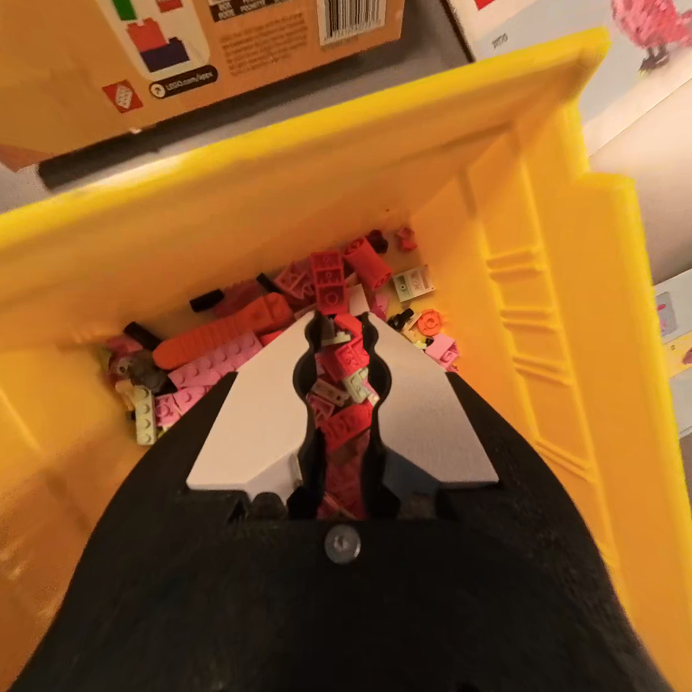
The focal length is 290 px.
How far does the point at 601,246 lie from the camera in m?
0.09

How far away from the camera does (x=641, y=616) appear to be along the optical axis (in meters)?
0.13

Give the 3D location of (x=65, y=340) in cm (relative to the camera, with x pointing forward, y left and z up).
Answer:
(12.8, 12.3, 0.2)

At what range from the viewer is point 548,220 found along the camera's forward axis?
9.8cm

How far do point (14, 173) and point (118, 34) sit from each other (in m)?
0.09

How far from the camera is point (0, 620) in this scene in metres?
0.08

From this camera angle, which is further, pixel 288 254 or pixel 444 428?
pixel 288 254

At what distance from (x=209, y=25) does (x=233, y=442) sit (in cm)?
15.6

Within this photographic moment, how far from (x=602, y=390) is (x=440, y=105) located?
10.8 centimetres

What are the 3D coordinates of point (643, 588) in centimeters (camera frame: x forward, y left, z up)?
(12.5, -12.8, -10.5)

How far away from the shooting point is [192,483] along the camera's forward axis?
63mm

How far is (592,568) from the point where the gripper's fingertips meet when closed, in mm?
123

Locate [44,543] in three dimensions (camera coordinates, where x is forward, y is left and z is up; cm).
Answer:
(9.8, 10.2, -6.7)

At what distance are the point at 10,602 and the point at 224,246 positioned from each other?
0.410 feet

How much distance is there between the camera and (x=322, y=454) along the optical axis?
164 millimetres

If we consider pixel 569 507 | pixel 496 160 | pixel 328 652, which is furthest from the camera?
pixel 496 160

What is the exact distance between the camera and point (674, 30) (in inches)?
6.97

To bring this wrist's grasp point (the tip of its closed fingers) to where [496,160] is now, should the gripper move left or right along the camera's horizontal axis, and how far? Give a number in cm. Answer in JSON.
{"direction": "right", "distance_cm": 5.4}

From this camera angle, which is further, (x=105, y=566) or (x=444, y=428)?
(x=444, y=428)

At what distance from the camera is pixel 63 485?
111 mm

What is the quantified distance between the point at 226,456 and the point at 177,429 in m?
0.02

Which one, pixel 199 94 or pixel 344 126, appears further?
pixel 199 94

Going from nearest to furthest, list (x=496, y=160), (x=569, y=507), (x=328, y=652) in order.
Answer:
(x=328, y=652) < (x=569, y=507) < (x=496, y=160)

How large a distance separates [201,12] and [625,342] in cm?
18.9

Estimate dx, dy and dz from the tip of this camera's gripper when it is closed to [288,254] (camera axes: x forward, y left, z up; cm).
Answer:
(-1.1, 2.8, 2.9)

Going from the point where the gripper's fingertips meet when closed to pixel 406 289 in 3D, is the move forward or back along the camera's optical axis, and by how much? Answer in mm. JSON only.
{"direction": "forward", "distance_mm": 19}

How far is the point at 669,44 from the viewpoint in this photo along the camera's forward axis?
178 mm
